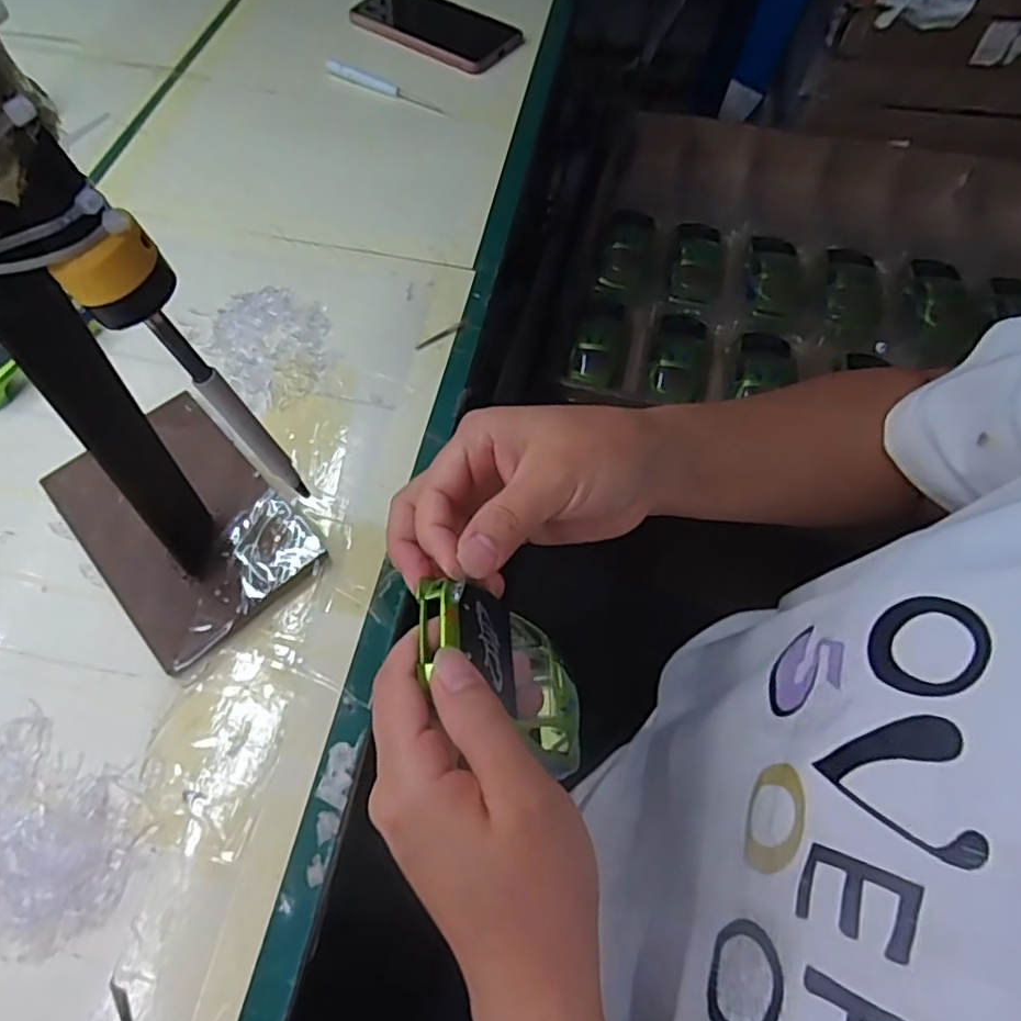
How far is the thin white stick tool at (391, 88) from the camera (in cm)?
60.2
